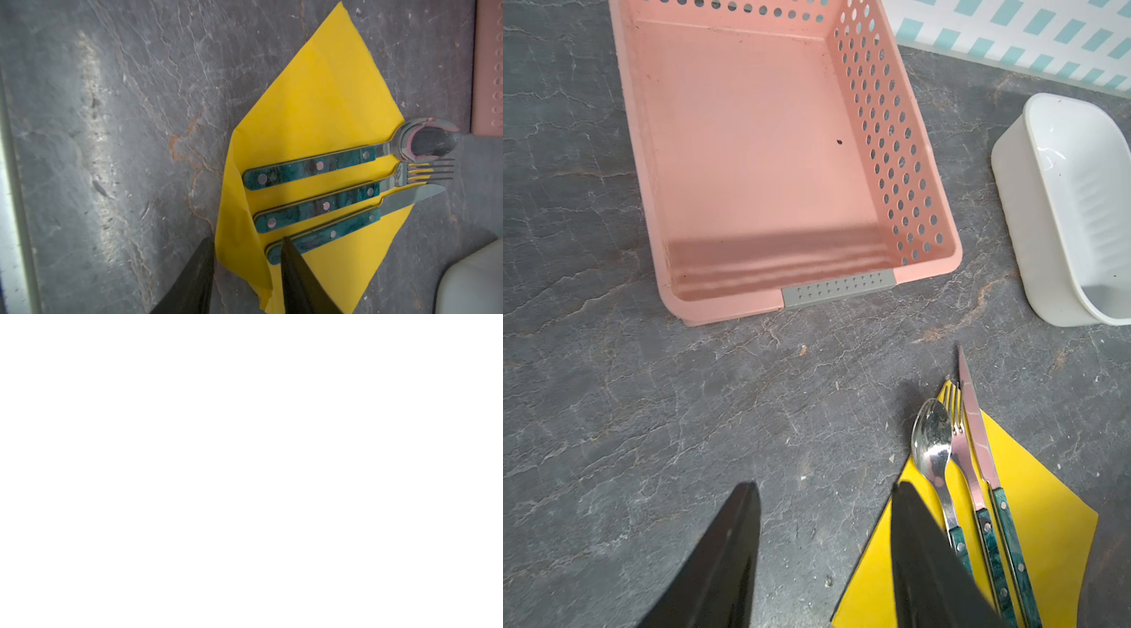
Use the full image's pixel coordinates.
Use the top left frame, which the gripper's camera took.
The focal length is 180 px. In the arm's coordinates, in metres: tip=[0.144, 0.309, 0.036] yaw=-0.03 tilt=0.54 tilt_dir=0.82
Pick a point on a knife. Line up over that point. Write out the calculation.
Knife: at (340, 231)
Going straight down, the gripper lands at: (233, 232)
Offset right in the picture ≈ 0.091 m
Offset up in the picture ≈ -0.014 m
Picture right, in the arm's axes = (cos(yaw), sin(yaw)) = (cos(-0.03), sin(-0.03)) = (1.000, -0.030)
Picture up, in the arm's axes = (-sin(yaw), cos(yaw)) = (0.030, 1.000)
Move = offset right × picture right + offset up × picture up = 0.091 × (1.000, -0.030) + (-0.014) × (0.030, 1.000) = (0.091, -0.017) m
New position = tip + move = (0.144, 0.309) + (0.091, -0.017) = (0.235, 0.292) m
Length of the move = √(0.091² + (-0.017)²) = 0.093 m
Already lined up (within 0.02 m)? 0.093 ≥ 0.02, so no
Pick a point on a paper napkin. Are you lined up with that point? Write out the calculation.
Paper napkin: at (321, 103)
Going straight down, the gripper lands at: (233, 232)
Offset right in the picture ≈ 0.071 m
Offset up in the picture ≈ 0.081 m
Picture right, in the arm's axes = (cos(yaw), sin(yaw)) = (cos(-0.03), sin(-0.03)) = (1.000, -0.030)
Picture up, in the arm's axes = (-sin(yaw), cos(yaw)) = (0.030, 1.000)
Move = offset right × picture right + offset up × picture up = 0.071 × (1.000, -0.030) + 0.081 × (0.030, 1.000) = (0.073, 0.079) m
New position = tip + move = (0.144, 0.309) + (0.073, 0.079) = (0.217, 0.388) m
Length of the move = √(0.073² + 0.079²) = 0.108 m
Lined up (within 0.02 m)? 0.108 ≥ 0.02, so no
